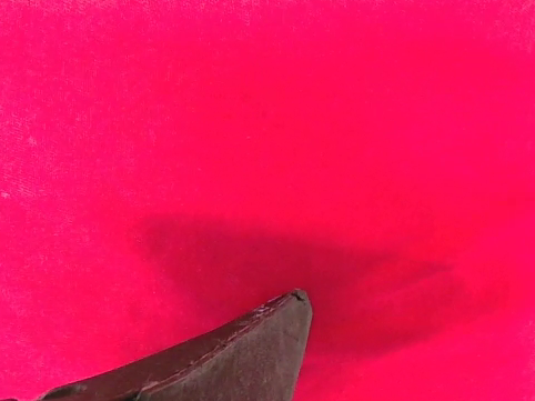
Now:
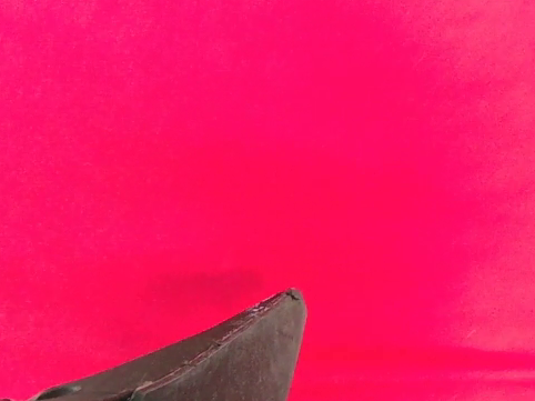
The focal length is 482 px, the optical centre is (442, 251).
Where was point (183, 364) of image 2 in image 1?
on the gripper
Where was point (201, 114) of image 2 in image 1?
out of view
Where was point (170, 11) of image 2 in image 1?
out of view
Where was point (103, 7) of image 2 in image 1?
out of view
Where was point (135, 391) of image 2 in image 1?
on the gripper
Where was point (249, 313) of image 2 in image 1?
on the gripper
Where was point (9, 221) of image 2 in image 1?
out of view
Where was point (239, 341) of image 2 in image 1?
on the gripper
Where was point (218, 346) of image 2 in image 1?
on the gripper
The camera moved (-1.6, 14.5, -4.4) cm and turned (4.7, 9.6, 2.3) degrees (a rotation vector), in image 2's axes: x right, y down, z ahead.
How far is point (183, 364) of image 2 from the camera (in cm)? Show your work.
In image 1: it moves with the camera, so can't triangulate
Depth by eye: about 8.9 cm
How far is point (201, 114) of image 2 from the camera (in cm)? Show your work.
In image 1: out of view, so can't triangulate
Depth by eye: about 17.8 cm
